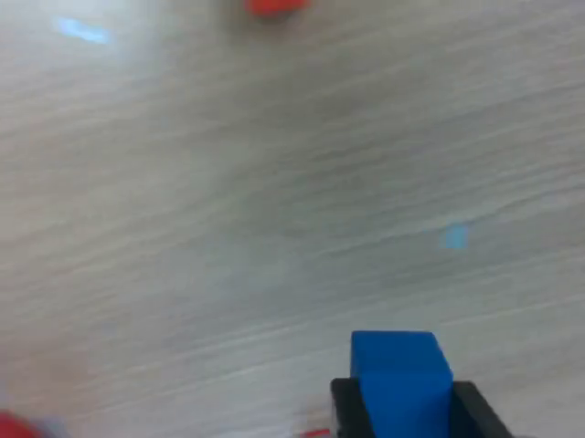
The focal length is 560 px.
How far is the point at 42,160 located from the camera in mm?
287

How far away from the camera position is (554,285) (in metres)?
0.317

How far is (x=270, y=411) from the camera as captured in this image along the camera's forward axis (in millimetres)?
344

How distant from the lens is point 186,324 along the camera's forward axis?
0.322 m

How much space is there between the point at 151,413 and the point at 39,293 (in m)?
0.099

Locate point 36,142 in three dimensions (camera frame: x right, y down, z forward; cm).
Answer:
(-12.9, -3.9, 28.4)

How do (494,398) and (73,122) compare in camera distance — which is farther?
(494,398)

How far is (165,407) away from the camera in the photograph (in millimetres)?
341

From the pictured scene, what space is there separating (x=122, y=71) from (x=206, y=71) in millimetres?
40

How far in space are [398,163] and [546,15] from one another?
96 mm

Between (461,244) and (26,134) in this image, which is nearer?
(26,134)

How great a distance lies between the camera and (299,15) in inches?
10.40

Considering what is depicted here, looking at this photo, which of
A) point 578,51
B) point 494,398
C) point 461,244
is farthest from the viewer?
point 494,398

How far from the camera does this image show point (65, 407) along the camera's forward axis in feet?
1.116

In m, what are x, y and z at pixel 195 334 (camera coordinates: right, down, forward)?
(-0.056, 0.066, 0.324)

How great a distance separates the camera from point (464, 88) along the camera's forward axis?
278 mm

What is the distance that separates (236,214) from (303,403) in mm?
128

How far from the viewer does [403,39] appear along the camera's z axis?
0.882 ft

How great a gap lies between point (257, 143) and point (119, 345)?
14.5cm

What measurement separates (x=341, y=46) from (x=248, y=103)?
2.08 inches

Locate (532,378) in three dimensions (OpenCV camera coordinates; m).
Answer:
(0.144, 0.095, 0.339)

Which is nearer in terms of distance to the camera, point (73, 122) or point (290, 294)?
point (73, 122)

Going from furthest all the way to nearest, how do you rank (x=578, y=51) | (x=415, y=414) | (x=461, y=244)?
(x=461, y=244) > (x=578, y=51) > (x=415, y=414)
